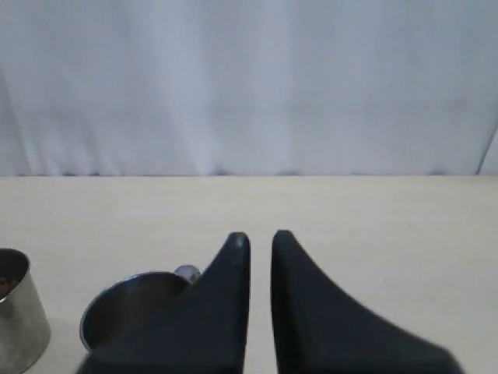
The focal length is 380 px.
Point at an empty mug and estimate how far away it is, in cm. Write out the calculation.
Pixel: (136, 299)
Edges: (80, 332), (193, 266)
Size in the image = sqrt((193 - 80)**2 + (332 - 266)**2) = 131 px
Actual size ~ 10.8 cm
Depth = focal length * actual size / size in the image = 380 * 10.8 / 131 = 31.3 cm
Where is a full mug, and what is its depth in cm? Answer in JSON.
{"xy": [14, 305], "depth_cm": 31.8}
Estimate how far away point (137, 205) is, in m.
0.587
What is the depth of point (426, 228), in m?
0.519
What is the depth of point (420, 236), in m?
0.504
